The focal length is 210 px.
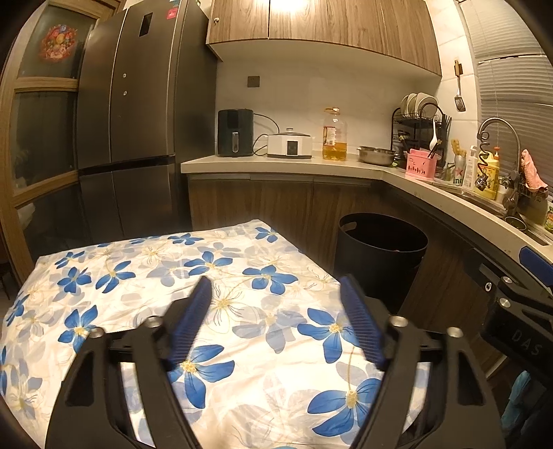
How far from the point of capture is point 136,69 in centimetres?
63.0

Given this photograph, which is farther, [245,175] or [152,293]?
[245,175]

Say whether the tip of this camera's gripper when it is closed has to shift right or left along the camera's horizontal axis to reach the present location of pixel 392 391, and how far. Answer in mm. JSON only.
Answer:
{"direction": "right", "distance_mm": 34}

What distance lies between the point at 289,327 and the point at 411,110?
1433 millimetres

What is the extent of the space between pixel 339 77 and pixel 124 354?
169.0 cm

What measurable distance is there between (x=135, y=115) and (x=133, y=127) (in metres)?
0.06

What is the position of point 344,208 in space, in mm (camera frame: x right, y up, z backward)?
(342, 87, -1012)

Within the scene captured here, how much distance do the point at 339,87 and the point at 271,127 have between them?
0.58 m

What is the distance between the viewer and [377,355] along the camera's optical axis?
2.44 inches

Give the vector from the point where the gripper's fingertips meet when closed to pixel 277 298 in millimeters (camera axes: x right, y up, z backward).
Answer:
(4, -85, -210)

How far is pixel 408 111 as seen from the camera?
1043 mm

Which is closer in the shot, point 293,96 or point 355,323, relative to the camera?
point 355,323

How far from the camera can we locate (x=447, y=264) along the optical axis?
1.567 feet

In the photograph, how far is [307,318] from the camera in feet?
0.98

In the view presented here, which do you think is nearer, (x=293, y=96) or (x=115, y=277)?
(x=115, y=277)

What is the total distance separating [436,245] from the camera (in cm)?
54.1

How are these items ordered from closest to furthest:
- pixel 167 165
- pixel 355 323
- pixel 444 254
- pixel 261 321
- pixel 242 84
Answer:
pixel 355 323 → pixel 261 321 → pixel 444 254 → pixel 167 165 → pixel 242 84

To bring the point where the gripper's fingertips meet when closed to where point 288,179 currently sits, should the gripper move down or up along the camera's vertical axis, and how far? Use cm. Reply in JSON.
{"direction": "up", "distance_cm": 25.0}

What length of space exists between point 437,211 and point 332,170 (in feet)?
1.68

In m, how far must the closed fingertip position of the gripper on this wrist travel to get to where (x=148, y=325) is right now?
0.08

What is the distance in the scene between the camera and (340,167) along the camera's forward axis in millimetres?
922

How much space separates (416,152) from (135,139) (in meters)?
1.33

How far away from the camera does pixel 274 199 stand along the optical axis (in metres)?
1.01

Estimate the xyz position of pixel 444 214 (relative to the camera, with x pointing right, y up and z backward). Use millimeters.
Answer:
(520, 36, -503)

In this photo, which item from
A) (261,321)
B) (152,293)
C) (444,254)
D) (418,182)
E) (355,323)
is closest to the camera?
(355,323)

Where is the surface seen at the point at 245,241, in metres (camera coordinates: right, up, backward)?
(-0.079, -0.040, -0.565)

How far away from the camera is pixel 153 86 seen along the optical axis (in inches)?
26.60
